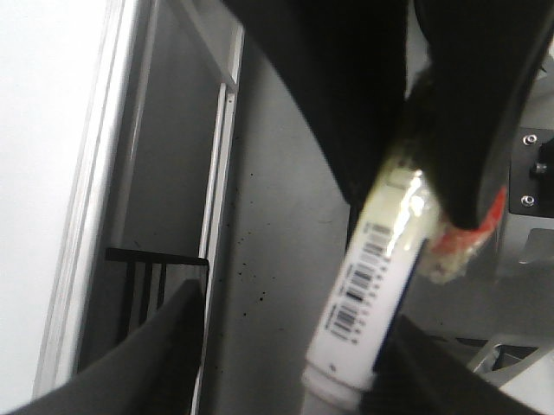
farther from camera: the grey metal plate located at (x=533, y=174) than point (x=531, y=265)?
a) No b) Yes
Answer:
a) No
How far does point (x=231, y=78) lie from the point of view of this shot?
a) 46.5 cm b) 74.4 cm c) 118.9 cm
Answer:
b) 74.4 cm
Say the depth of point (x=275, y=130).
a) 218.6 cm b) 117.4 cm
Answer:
b) 117.4 cm
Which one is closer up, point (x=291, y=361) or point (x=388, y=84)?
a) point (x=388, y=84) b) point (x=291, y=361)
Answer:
a) point (x=388, y=84)
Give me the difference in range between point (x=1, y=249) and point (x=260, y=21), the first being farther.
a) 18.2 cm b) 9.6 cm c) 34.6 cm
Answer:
a) 18.2 cm
